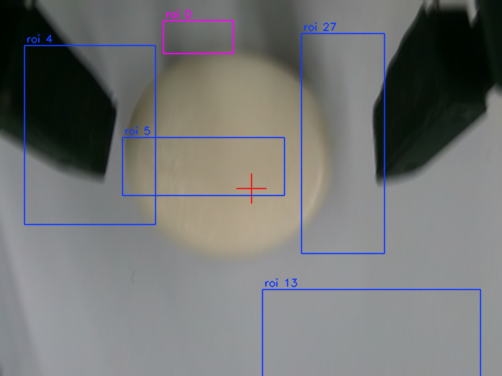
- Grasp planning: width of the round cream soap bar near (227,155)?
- 59 mm
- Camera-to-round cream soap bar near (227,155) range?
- 98 mm
